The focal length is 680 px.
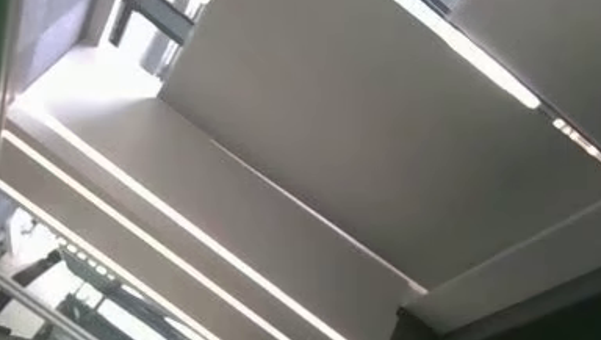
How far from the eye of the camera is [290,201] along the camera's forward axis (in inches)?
185.16

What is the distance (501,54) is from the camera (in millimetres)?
3420

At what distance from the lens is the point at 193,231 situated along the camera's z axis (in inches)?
168.61

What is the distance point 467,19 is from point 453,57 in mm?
200

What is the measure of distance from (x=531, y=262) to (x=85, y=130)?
9.373ft

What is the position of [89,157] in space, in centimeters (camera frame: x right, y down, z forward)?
(-132.7, -7.5, 421.9)

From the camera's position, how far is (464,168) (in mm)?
3935

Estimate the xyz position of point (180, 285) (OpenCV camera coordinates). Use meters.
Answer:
(-0.794, 0.770, 4.398)

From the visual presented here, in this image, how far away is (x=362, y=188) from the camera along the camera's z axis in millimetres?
4390

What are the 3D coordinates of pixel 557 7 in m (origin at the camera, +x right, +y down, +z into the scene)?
(1.171, -0.736, 3.168)

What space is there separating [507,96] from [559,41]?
0.376m

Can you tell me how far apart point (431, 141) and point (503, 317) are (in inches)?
52.05

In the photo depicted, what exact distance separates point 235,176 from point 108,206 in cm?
86.6

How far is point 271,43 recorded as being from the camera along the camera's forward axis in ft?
12.754

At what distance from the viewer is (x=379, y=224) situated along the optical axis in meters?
4.559

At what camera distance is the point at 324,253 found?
4662 mm

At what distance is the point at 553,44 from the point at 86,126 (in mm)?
2760

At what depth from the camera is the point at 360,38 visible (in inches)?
142.86
